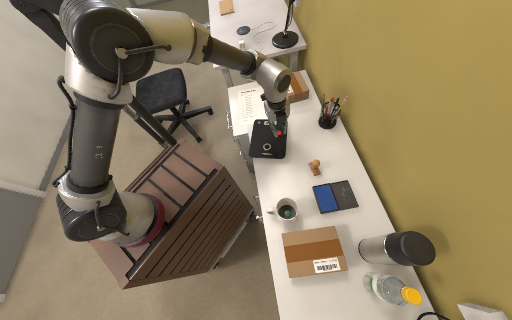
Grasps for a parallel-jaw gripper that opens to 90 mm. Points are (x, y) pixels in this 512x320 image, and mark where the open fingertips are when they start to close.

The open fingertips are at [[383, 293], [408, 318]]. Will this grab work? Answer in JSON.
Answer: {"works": false, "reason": "misses"}

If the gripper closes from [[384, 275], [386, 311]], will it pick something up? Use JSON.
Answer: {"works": false, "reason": "misses"}

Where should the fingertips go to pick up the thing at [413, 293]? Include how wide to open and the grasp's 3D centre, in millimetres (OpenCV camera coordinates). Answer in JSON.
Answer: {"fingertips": [[405, 281], [406, 307]], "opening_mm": 52, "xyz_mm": [343, 308, 426]}

